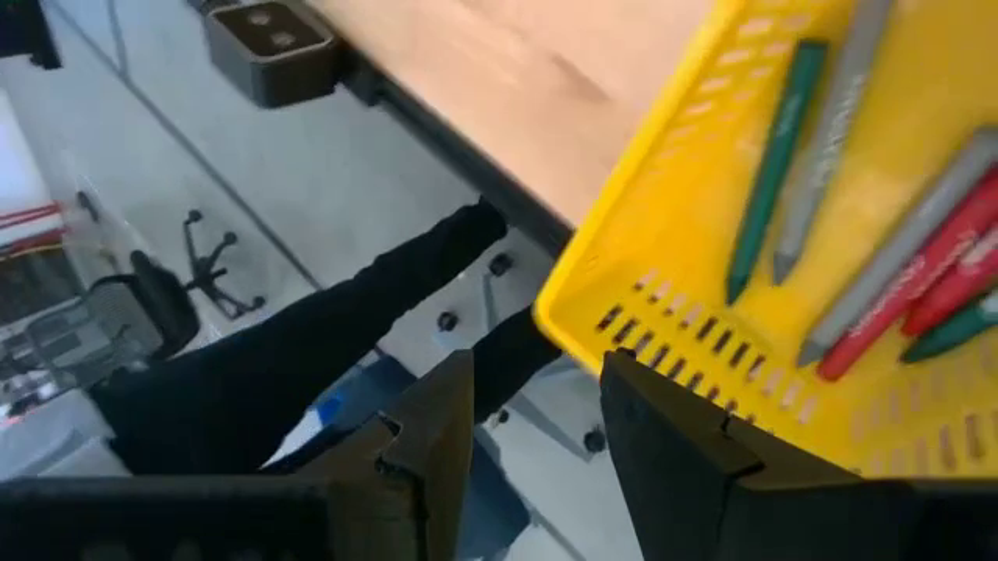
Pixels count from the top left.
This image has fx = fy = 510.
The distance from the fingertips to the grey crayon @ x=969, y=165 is 4.7 in.
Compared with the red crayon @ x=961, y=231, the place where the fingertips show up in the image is lower.
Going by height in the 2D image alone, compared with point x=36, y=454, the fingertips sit higher.
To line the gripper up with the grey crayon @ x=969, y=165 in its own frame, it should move 4.2 in right and 1.6 in up.
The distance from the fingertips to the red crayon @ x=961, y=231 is 4.6 in.
